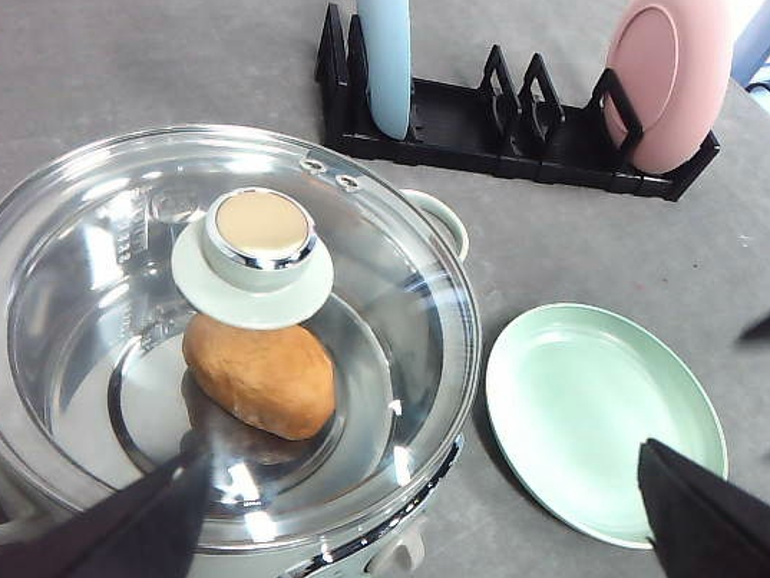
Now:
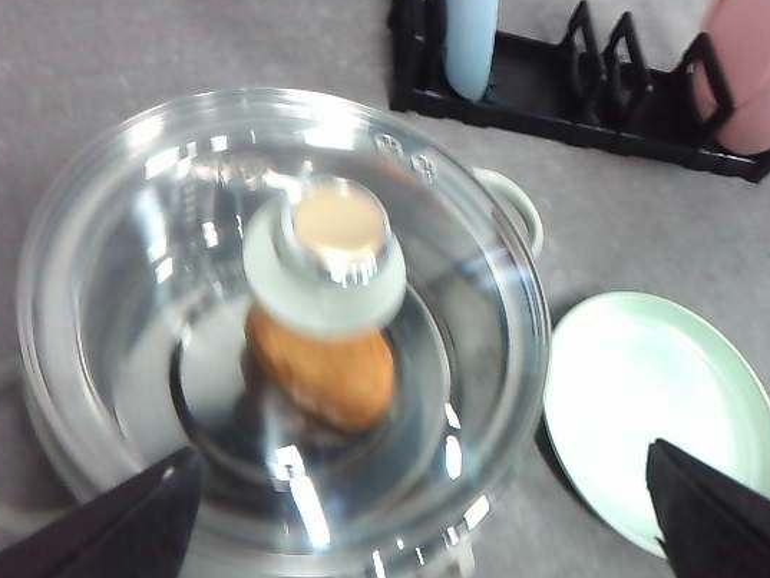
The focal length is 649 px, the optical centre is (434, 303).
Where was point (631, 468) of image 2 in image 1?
[587, 469]
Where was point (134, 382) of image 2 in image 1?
[75, 414]
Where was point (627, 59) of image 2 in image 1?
[541, 98]
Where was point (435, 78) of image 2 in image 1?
[363, 122]
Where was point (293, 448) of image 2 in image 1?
[240, 466]
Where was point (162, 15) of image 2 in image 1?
[95, 80]
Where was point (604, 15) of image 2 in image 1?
[519, 61]
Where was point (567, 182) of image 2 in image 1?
[496, 210]
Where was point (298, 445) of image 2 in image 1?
[245, 462]
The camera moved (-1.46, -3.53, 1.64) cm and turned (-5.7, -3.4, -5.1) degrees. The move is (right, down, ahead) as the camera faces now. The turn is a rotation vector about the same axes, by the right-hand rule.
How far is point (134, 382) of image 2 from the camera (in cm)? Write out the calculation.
In image 1: (75, 414)
Lens distortion: small
Corrected for the turn = (75, 414) rotated by (5.7, 3.4, 5.1) degrees = (122, 317)
Disparity in y = 317 - 382 = -65 px
Pixels from centre = 317 - 303 = 14 px
Depth = (focal length * move down - pixels from centre * move ahead) / disparity = (649 * (-3.53) - 14 * 1.64) / (-65) = (-2290.97 - 22.96) / (-65) = -2313.93 / (-65) = 35.6 cm
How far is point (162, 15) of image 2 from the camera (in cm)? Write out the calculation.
In image 1: (95, 80)
Lens distortion: small
Corrected for the turn = (95, 80) rotated by (5.7, 3.4, 5.1) degrees = (154, -16)
Disparity in y = -16 - 15 = -31 px
Pixels from centre = -16 - 303 = -319 px
Depth = (focal length * move down - pixels from centre * move ahead) / disparity = (649 * (-3.53) - (-319) * 1.64) / (-31) = (-2290.97 - (-523.16)) / (-31) = -1767.81 / (-31) = 57.0 cm
